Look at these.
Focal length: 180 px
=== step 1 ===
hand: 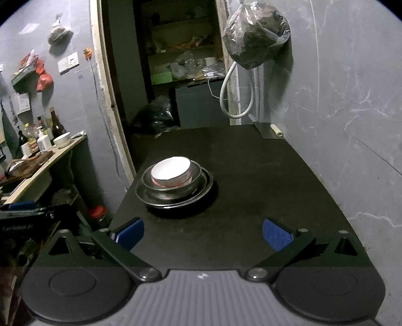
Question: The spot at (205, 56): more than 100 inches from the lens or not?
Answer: Nope

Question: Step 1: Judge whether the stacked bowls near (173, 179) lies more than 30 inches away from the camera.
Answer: Nope

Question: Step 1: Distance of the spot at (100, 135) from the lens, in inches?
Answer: 41.9 inches

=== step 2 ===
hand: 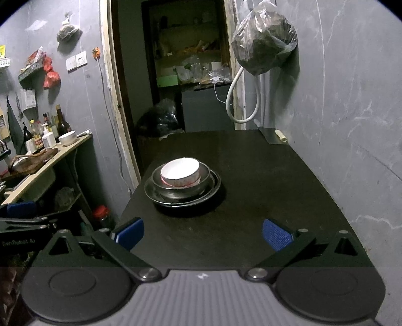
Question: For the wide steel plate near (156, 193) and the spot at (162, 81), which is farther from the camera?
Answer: The spot at (162, 81)

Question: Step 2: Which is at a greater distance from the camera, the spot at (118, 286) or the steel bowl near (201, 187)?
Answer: The steel bowl near (201, 187)

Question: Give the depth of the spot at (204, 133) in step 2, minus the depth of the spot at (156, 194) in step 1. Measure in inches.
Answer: 17.4 inches

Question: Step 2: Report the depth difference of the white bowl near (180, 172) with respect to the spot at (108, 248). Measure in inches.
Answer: 12.5 inches

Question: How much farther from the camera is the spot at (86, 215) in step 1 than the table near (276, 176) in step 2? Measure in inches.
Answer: 30.5 inches

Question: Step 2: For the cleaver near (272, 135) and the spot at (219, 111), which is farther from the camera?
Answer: The spot at (219, 111)

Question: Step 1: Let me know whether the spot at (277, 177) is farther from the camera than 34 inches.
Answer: Nope

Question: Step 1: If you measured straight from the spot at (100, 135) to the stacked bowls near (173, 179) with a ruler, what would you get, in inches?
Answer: 38.4 inches

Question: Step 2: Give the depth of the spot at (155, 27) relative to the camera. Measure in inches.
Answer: 66.7 inches

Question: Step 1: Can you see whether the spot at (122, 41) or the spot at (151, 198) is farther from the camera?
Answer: The spot at (122, 41)

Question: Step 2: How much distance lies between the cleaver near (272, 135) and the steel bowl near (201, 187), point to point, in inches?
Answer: 18.6 inches

